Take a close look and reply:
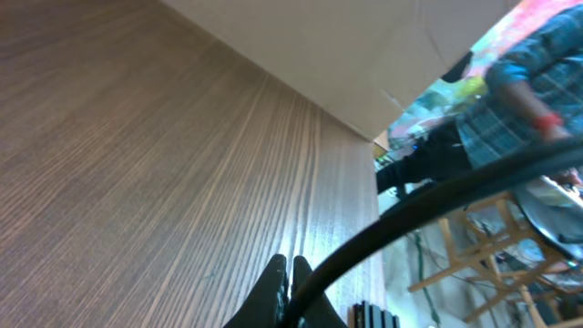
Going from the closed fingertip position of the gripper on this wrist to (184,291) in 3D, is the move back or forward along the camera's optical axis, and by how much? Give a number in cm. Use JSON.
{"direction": "forward", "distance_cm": 18.1}

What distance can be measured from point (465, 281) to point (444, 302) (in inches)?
15.72

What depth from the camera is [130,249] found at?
0.893 ft

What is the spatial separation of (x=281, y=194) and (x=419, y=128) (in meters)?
2.140

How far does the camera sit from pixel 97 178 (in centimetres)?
29.4

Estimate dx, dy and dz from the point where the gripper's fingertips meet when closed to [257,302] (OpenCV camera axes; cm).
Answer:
(-0.7, -0.4, -3.2)

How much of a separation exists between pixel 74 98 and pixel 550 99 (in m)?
1.272

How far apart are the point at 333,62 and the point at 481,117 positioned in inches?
31.60

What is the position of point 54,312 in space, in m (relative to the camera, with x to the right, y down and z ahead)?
(-0.178, 0.110, 0.218)

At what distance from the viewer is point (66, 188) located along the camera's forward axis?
10.74 inches

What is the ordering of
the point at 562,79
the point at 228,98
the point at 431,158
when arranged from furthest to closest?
1. the point at 431,158
2. the point at 562,79
3. the point at 228,98

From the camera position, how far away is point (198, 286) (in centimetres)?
28.6

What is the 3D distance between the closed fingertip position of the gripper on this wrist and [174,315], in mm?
219

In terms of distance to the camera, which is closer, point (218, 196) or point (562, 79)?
point (218, 196)

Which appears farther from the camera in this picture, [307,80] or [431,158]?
[431,158]

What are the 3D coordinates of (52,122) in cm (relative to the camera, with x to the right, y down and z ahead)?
(-24.8, -4.4, 30.2)

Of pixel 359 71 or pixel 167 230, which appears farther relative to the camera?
pixel 359 71

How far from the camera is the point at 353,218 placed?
482mm

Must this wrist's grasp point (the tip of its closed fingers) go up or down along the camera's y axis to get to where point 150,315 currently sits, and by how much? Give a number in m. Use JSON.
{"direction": "down", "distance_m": 0.095}

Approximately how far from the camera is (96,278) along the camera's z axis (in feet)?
0.802

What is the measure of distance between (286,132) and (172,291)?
31.9 cm

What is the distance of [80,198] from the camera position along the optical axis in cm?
27.5

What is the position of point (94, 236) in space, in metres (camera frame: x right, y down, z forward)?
(-0.177, 0.064, 0.262)

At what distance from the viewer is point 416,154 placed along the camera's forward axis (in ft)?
4.254

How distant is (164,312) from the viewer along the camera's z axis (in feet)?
0.843

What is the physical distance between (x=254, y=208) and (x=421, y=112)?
2154 mm

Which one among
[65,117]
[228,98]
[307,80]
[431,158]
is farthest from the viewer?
[431,158]
